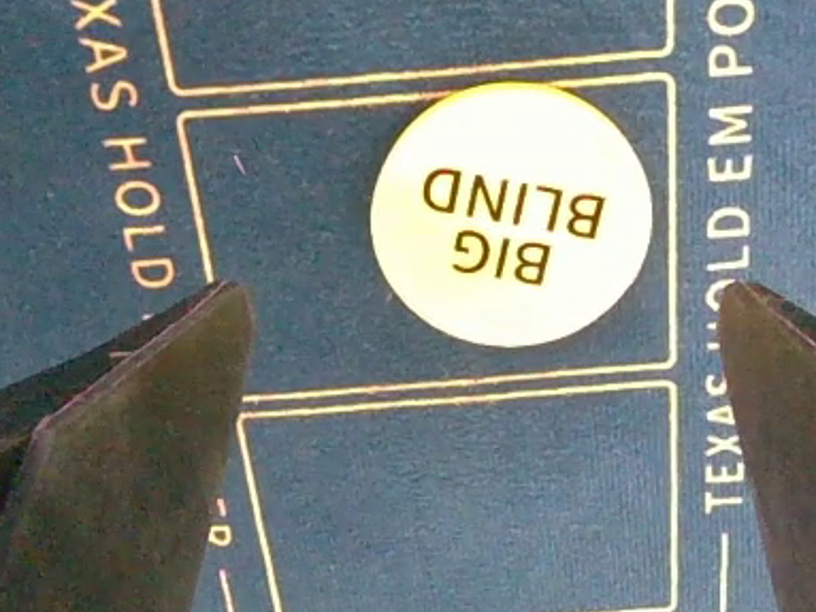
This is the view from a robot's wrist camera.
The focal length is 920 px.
the yellow disc z distance from camera (millimeters):
164
gripper opening for the yellow disc (millimeters):
51
